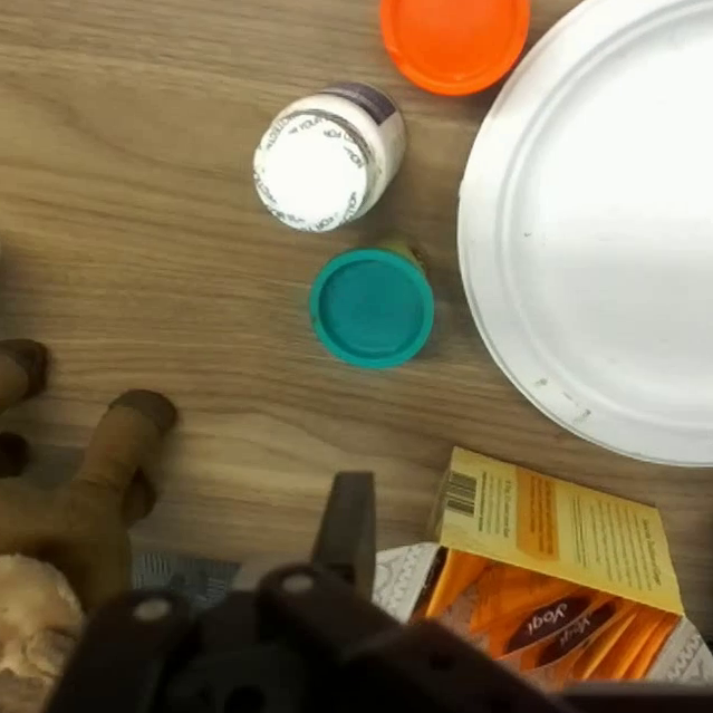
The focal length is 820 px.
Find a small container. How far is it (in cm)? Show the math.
Position in the image: (372, 292)
Endpoints: (313, 322), (432, 293)
Size in pixels = √((432 − 313)² + (322 − 293)²) = 122 px
Actual size ≈ 5.1 cm
Distance = focal length × actual size / size in pixels = 820 × 5.1 / 122 = 34.3 cm
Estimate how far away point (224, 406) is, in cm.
41.7
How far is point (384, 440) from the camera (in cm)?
41.7
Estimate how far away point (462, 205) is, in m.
0.343
